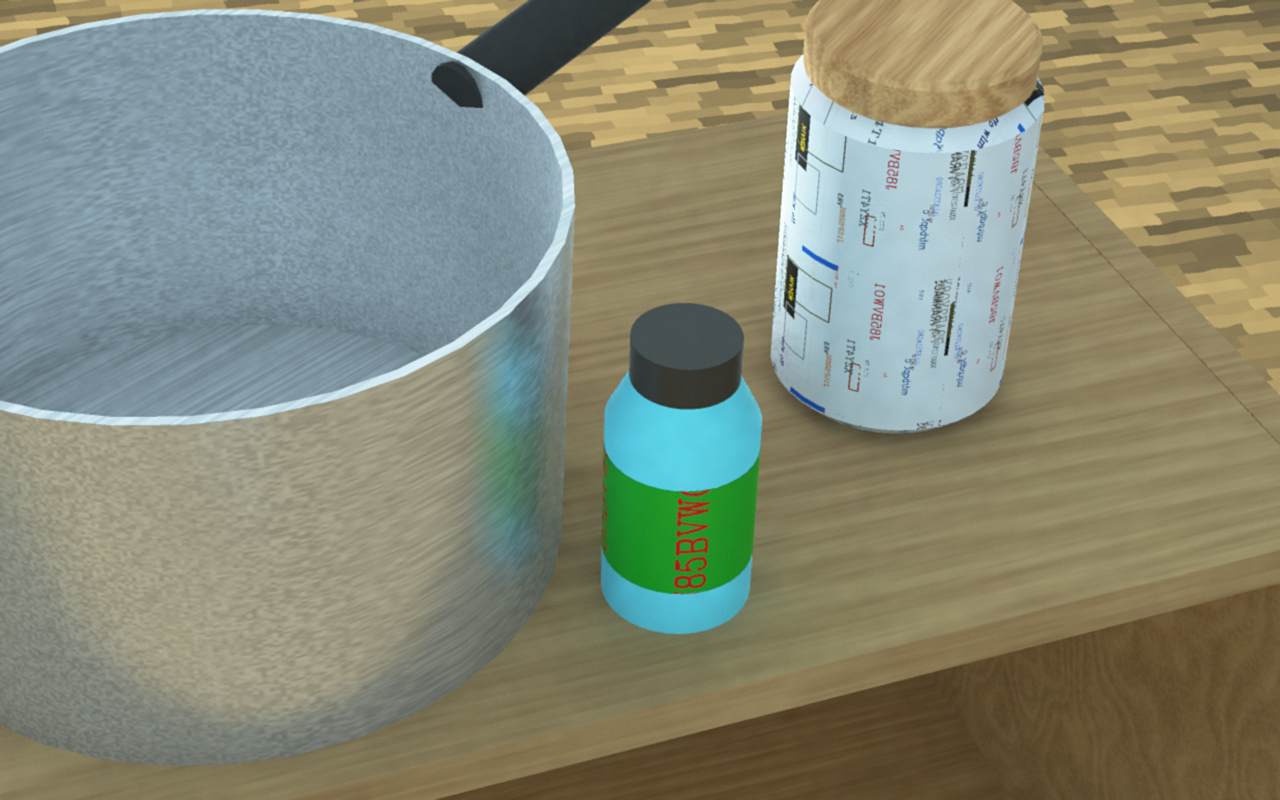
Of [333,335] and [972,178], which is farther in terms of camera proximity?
[333,335]

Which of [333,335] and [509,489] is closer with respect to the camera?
[509,489]

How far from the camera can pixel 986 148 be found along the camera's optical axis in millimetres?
652

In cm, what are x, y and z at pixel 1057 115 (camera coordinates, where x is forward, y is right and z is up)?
(328.3, 59.4, 40.5)

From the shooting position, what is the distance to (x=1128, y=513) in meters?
0.689

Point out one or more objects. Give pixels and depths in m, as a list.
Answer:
- jar (905, 207): 0.660 m

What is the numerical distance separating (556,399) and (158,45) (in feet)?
0.567

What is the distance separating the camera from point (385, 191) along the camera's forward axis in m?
0.707

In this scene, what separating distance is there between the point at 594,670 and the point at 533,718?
25 mm

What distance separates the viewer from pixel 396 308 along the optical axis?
73.1 centimetres

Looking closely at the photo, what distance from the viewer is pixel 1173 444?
71.6 cm

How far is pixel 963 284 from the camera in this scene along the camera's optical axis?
2.229ft

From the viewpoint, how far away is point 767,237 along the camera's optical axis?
803mm

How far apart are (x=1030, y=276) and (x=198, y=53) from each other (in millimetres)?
290

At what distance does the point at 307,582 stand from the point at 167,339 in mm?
197

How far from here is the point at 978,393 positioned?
713mm

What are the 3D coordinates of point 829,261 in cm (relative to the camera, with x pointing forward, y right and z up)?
(68.2, 5.6, 4.1)

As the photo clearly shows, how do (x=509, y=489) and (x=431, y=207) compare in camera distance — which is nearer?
(x=509, y=489)
